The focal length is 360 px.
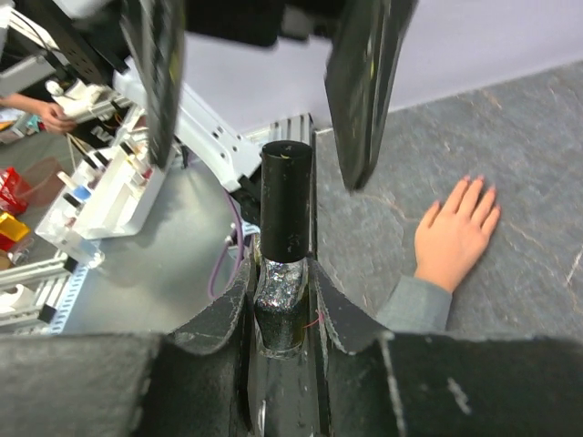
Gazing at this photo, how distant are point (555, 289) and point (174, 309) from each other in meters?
0.52

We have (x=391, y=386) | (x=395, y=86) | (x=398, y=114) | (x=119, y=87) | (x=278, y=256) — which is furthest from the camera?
(x=395, y=86)

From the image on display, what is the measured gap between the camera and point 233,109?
77.3 cm

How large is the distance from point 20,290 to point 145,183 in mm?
325

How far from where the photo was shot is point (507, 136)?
0.55 meters

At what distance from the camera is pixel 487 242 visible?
44.6cm

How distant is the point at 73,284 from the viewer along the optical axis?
69.7 centimetres

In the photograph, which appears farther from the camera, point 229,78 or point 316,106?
point 316,106

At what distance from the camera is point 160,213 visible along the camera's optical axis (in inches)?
29.21

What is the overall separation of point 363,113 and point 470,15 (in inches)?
26.37

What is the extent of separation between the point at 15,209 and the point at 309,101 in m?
2.85

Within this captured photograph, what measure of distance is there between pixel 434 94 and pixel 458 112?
0.09 metres

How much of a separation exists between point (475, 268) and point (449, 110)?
32.2 centimetres

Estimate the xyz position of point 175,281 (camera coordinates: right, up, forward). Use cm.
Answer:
(-19.6, -10.7, 60.9)

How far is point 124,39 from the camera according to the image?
0.40 metres

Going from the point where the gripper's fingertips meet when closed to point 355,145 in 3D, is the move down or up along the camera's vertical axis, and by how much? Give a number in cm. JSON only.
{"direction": "up", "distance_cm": 4.4}

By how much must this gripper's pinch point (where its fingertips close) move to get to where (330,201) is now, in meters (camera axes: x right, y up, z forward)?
(0.070, 0.050, 0.452)

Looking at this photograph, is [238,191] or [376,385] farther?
[238,191]

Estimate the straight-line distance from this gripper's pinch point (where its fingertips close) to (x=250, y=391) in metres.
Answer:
0.05

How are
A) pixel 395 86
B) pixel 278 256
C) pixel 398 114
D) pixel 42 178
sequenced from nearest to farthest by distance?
1. pixel 278 256
2. pixel 398 114
3. pixel 395 86
4. pixel 42 178

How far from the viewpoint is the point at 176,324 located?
0.55m

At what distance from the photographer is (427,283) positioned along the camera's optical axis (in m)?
0.40

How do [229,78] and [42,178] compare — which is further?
[42,178]

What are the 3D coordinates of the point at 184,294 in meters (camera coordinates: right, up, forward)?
(-0.173, -0.124, 0.584)

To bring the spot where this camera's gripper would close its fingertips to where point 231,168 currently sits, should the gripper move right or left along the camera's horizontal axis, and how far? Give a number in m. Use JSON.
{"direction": "left", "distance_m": 0.072}

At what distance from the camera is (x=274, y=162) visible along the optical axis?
9.9 centimetres

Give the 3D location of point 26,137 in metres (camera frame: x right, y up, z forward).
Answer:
(-2.642, 0.817, 3.538)
